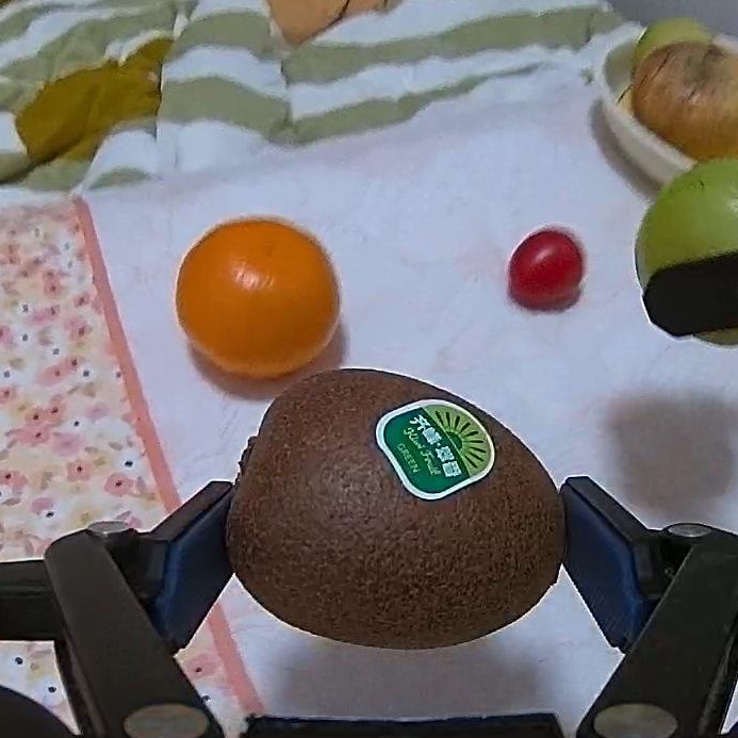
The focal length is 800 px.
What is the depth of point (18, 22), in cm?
85.0
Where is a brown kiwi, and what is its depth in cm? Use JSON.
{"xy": [339, 547], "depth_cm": 12.4}
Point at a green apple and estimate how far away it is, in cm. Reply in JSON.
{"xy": [723, 206], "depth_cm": 19.0}
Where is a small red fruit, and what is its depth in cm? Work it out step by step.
Position in the image: (546, 268)
Edges: (546, 229), (546, 309)
Size in pixels = 309 - 229 = 80 px
Actual size ≈ 3.2 cm
Depth = focal length · actual size / size in pixels = 800 · 3.2 / 80 = 32.0 cm
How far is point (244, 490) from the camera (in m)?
0.134
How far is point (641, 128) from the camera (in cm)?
38.9
